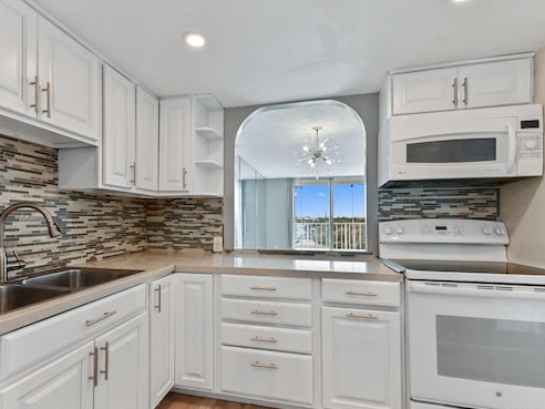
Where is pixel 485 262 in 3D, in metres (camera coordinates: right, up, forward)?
(1.40, -0.39, 2.06)

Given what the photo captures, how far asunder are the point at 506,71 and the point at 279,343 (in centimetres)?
212

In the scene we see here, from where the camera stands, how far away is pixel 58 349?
99 centimetres

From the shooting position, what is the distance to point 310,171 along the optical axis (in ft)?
15.1

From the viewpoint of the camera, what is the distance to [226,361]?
1.79 metres

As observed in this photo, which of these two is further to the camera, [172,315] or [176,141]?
[176,141]

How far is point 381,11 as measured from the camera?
1473mm

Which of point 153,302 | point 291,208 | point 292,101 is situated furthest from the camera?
point 291,208

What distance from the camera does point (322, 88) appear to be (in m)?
2.27

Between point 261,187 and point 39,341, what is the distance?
3177 mm

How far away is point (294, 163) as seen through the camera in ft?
15.5

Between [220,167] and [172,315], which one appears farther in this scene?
[220,167]

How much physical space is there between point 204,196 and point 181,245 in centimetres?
52

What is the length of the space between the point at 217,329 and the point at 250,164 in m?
2.59

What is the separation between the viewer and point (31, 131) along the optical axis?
1.38 m

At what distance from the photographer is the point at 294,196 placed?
13.3 feet

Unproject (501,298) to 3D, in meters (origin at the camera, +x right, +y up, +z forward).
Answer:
(1.12, -0.47, 1.54)

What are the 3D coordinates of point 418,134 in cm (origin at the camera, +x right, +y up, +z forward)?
(90, 43, 194)

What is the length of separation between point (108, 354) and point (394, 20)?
208cm

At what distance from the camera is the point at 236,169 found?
2.61 metres

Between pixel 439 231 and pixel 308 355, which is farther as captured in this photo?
pixel 439 231

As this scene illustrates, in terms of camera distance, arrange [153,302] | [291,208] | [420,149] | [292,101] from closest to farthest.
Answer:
[153,302] < [420,149] < [292,101] < [291,208]

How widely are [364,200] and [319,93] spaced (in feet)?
2.97
